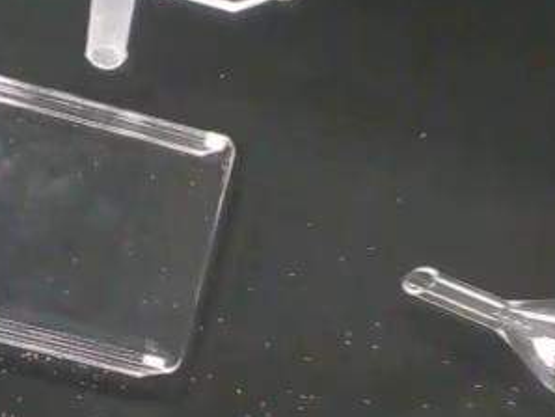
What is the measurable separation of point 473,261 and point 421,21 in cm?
11.3

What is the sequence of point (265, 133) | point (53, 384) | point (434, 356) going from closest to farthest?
point (53, 384), point (434, 356), point (265, 133)

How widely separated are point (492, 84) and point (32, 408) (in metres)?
0.228

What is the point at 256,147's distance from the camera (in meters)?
0.432

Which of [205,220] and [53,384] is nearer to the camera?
[53,384]

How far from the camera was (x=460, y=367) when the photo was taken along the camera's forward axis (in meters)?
0.406

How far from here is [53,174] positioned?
408 millimetres

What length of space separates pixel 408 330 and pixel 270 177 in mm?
76

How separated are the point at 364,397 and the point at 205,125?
0.119m

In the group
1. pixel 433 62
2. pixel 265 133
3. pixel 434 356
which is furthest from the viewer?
pixel 433 62

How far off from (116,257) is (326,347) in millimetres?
80

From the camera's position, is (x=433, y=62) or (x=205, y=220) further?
(x=433, y=62)

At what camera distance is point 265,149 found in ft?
1.419

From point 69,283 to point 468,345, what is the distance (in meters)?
0.143

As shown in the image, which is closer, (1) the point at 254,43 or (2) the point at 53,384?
(2) the point at 53,384

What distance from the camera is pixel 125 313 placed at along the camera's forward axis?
389 mm

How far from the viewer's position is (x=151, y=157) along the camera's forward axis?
0.420 metres

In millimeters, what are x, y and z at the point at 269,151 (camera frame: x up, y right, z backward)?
(22, -3, -433)

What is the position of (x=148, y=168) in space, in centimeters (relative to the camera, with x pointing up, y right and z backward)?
(1.5, -4.8, -41.8)

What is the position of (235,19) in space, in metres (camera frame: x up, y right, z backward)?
(0.077, -0.017, -0.460)

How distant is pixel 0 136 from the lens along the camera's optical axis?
0.411 m

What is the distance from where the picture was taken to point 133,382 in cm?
37.9

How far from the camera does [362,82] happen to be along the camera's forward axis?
457 millimetres
